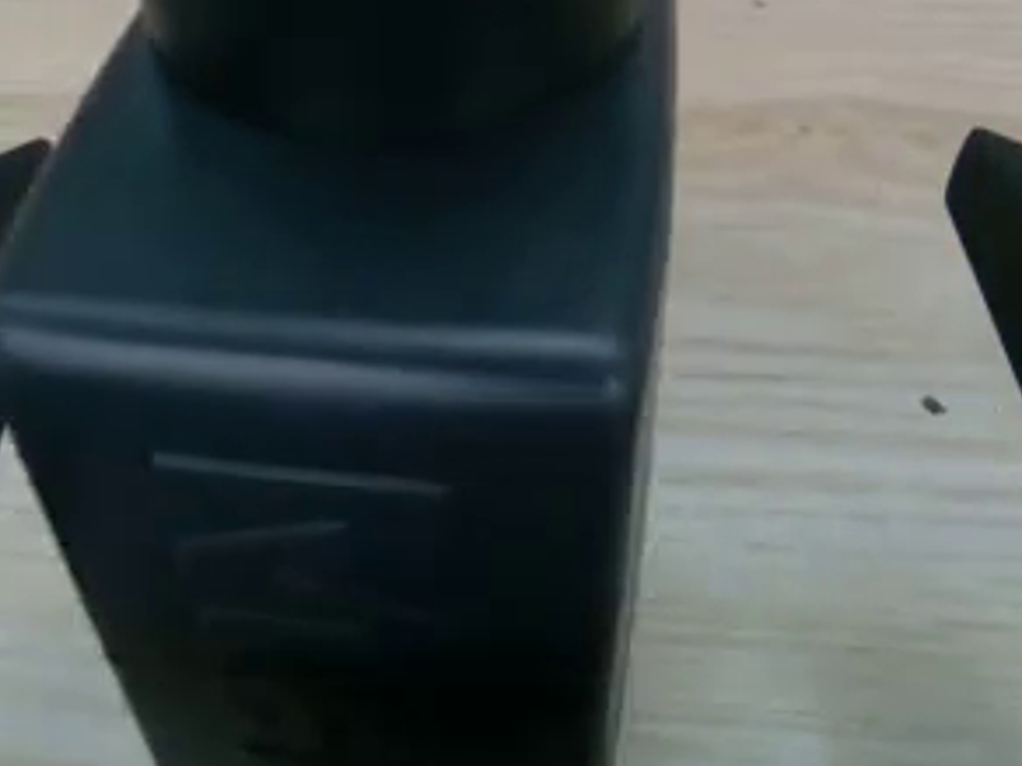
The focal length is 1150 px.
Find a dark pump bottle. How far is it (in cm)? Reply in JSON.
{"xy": [320, 313], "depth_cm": 5.4}
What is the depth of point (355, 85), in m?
0.063
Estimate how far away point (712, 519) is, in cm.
16.1
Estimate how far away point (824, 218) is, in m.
0.206
